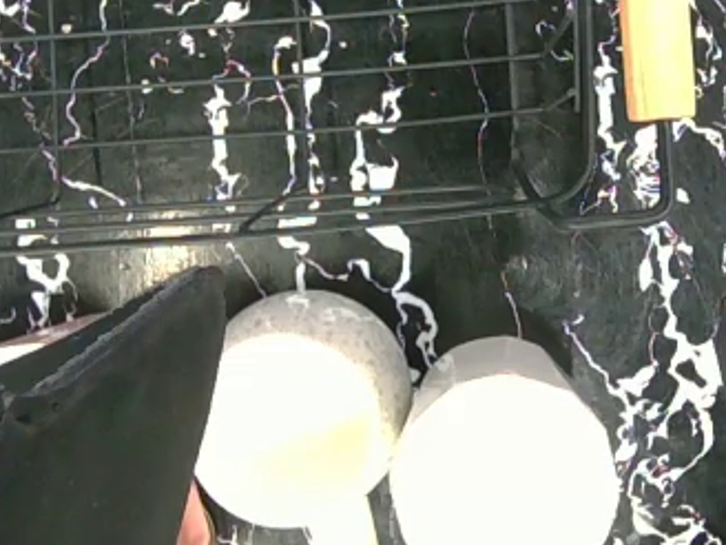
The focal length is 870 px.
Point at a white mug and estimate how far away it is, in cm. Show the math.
Location: (310, 406)
Edges: (286, 529), (327, 293)
Size in the image = √((327 − 286)² + (529 − 293)²) = 240 px
Actual size ≈ 9.8 cm
Depth = focal length × actual size / size in the image = 870 × 9.8 / 240 = 35.5 cm
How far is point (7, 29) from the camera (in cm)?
42.7
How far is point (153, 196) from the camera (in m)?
0.429
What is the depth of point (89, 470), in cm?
9.9
